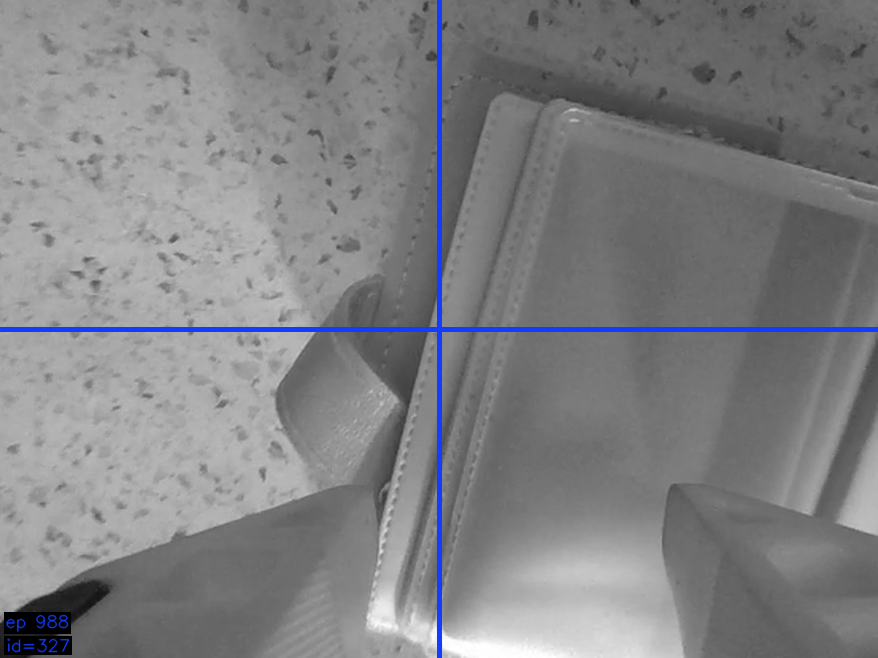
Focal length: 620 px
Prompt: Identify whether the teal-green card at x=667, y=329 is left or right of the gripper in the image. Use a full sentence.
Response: Compared with the jaws, the teal-green card at x=667, y=329 is off to the right.

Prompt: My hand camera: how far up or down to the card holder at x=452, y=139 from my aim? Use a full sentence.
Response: The gripper's vertical error to the card holder at x=452, y=139, expressed in its own frame, is 0.048 m up.

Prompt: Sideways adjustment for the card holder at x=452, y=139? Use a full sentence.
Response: Laterally, the card holder at x=452, y=139 lies away from the gripper tips by 0.011 m to the left.

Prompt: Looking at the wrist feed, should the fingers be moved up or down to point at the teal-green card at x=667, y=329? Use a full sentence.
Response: For the fingers to point right at the teal-green card at x=667, y=329, the wrist-cam view says move up.

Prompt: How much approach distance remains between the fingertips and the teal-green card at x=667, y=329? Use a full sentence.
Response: In the pointing direction, the distance still to close between the jaws and the teal-green card at x=667, y=329 is 0.017 m.

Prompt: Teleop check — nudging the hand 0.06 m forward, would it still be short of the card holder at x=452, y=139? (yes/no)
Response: No.

